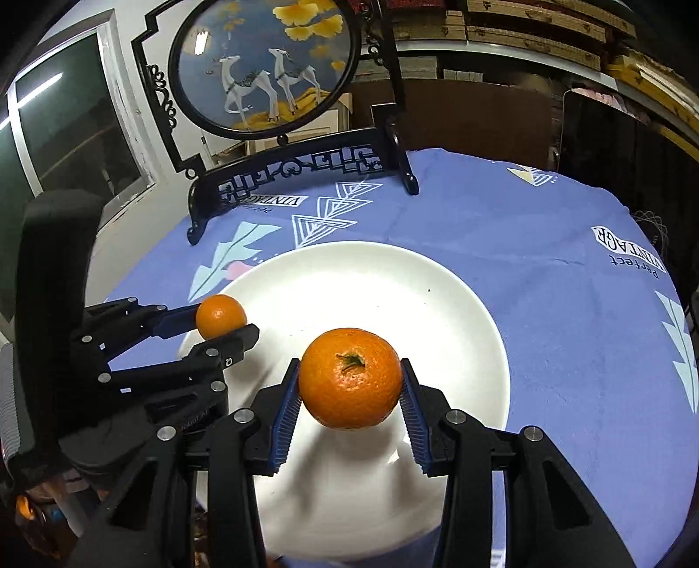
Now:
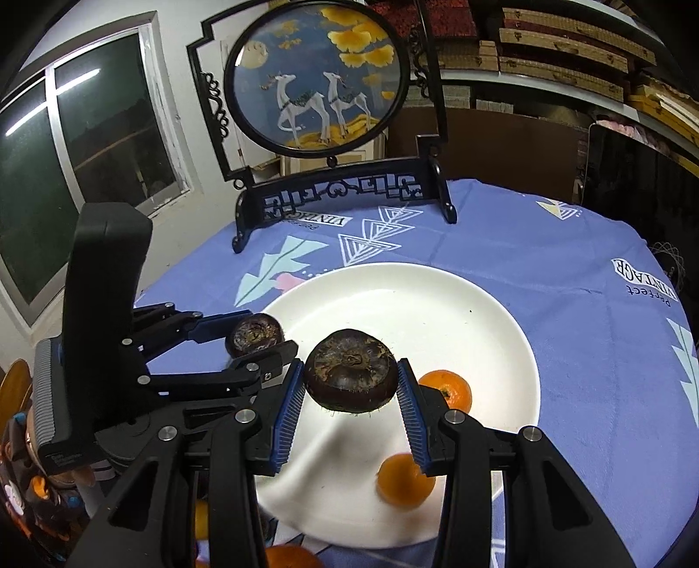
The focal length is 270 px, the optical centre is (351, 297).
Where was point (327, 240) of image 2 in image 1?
[280, 222]
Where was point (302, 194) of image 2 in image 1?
[254, 177]
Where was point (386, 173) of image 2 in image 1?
[341, 147]
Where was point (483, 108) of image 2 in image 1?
[451, 78]
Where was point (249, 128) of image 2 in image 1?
[195, 115]
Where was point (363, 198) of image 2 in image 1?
[318, 175]
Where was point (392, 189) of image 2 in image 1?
[348, 163]
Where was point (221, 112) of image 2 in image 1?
[168, 103]
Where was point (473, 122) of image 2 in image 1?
[441, 93]
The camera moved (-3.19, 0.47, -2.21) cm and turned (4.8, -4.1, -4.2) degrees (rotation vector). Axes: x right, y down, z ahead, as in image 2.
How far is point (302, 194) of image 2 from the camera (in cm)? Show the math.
Match in image 1: (254, 177)
Lens distortion: too large to triangulate
Estimated depth ≈ 45.6 cm
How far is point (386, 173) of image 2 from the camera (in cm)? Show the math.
Match in image 1: (341, 147)
Lens distortion: too large to triangulate
Estimated depth ≈ 43.0 cm
